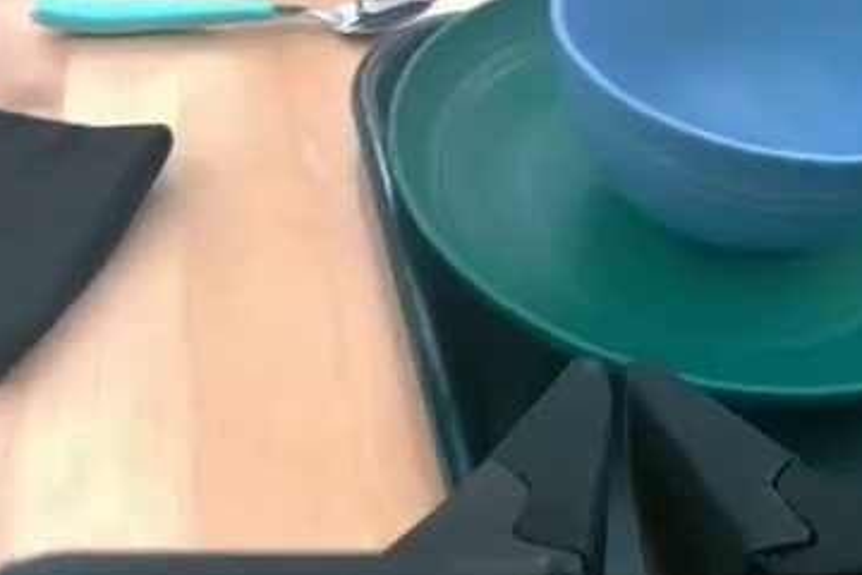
sideways move to the green plate seen at (745, 288) (inches; use signs: + is left): -2.4
fingers to the green plate seen at (745, 288) forward along the gripper's pointing direction (inches): 6.8
